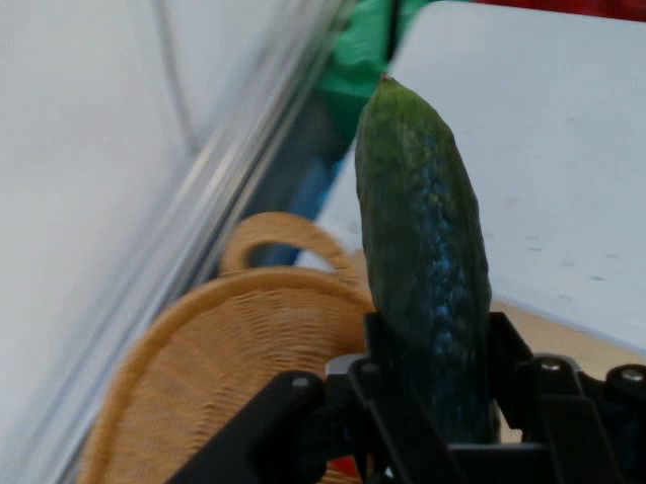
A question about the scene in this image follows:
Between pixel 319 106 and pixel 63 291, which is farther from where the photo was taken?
pixel 319 106

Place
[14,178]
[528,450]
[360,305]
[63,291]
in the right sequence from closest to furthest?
1. [528,450]
2. [360,305]
3. [14,178]
4. [63,291]

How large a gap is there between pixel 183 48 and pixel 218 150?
0.124 meters

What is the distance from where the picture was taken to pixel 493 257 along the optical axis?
1.771ft

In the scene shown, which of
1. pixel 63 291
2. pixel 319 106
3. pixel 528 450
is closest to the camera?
pixel 528 450

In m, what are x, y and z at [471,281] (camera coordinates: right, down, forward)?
(0.038, 0.010, 0.158)

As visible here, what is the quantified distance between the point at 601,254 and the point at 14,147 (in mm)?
519

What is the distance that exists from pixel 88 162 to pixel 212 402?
29.0 centimetres

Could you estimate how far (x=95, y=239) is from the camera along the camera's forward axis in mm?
665

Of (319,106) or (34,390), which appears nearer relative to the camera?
(34,390)

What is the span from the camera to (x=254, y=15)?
77.7 cm

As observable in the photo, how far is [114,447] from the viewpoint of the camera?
0.481 meters

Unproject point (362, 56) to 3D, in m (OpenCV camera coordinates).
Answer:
(0.050, -0.236, 0.780)

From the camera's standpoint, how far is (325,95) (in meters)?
0.816

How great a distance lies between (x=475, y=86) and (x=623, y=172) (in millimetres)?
174

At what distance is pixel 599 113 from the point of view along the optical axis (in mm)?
583

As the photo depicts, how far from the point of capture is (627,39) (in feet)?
2.021

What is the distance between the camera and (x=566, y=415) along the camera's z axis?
0.354 feet

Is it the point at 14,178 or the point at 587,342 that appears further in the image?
the point at 14,178

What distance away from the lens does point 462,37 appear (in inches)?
26.71

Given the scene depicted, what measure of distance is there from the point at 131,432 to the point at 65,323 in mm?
213

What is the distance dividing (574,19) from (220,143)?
0.418 metres

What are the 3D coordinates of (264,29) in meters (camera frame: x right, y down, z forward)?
(-0.077, -0.277, 0.803)
